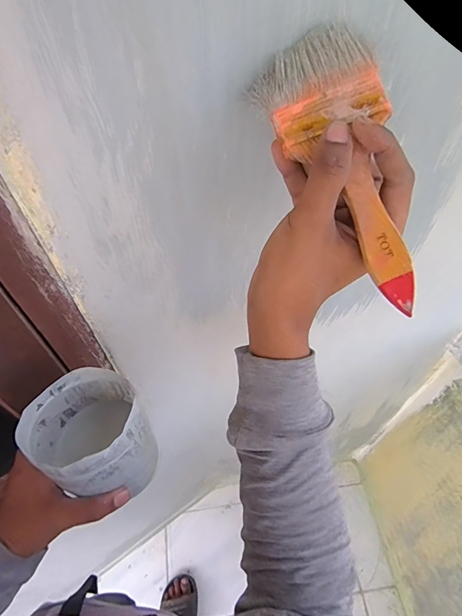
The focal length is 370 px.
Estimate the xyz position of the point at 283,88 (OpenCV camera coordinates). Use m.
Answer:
(0.034, -0.141, 0.240)

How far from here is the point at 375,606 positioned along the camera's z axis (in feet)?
3.69

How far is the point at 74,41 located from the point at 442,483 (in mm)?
1037

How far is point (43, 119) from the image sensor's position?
0.24 meters

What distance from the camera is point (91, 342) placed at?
1.368 feet

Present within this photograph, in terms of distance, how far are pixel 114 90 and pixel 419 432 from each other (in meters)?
0.99

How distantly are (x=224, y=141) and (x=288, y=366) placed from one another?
0.18m

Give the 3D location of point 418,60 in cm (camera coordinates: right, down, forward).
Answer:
(13.8, -18.2, 27.6)

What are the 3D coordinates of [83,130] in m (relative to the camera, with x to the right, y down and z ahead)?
(-0.101, -0.122, 0.257)

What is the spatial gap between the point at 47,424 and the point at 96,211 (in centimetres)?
18.9

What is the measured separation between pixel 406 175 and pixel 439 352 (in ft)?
2.01

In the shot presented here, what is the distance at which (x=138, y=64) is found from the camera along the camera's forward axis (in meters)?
0.24

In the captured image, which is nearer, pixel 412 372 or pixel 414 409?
pixel 412 372

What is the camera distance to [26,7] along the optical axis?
0.655ft

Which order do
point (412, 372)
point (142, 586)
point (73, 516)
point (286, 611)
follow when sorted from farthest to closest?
1. point (142, 586)
2. point (412, 372)
3. point (73, 516)
4. point (286, 611)

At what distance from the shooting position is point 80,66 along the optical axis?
0.756 ft

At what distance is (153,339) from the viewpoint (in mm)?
475

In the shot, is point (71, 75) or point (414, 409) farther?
point (414, 409)

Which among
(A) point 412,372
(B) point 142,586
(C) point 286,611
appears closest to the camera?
(C) point 286,611

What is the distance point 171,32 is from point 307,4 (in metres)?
0.09

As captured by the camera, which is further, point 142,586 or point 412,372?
point 142,586

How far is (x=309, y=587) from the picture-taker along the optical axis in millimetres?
259

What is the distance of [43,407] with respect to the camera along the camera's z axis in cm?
31.6
